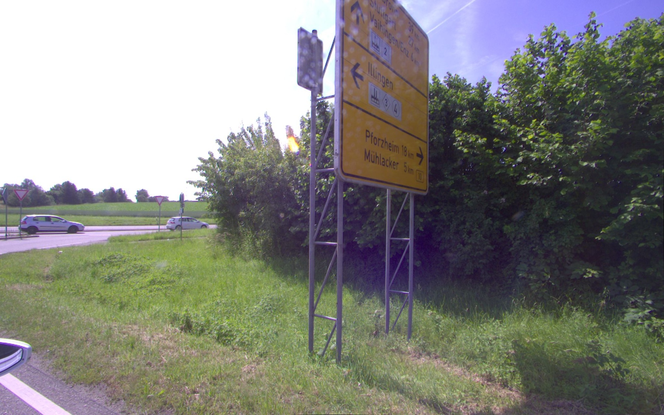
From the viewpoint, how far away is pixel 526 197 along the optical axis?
7.05 meters

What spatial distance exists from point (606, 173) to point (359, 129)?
4.80 metres

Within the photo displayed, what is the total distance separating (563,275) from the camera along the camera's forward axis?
6261 mm

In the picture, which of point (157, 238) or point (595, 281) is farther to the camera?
point (157, 238)

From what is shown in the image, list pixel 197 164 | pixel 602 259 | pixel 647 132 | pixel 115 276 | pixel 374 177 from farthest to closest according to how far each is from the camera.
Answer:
pixel 197 164 > pixel 115 276 > pixel 602 259 > pixel 647 132 > pixel 374 177

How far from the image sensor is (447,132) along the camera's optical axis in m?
8.17

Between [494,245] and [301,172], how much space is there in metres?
4.77

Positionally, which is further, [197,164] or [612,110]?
[197,164]

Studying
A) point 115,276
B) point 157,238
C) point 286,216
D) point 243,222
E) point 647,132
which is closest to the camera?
point 647,132

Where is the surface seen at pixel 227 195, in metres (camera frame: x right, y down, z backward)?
(-4.56, -0.76, -14.72)

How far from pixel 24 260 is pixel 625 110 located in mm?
17400

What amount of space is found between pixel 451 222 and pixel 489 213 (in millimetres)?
894

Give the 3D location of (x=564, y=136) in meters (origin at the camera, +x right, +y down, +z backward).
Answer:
(4.53, -1.45, -6.62)

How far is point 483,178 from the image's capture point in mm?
7378

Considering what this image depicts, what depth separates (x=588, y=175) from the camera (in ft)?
19.1

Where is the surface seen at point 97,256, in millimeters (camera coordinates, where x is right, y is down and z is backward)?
(-8000, 1403, -11537)

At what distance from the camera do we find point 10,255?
12857 millimetres

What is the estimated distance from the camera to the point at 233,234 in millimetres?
14311

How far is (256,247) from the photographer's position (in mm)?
11939

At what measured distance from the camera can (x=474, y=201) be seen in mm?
7037

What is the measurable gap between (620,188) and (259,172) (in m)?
8.99

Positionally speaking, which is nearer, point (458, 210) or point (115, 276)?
point (458, 210)

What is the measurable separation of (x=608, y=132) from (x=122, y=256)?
13217 millimetres
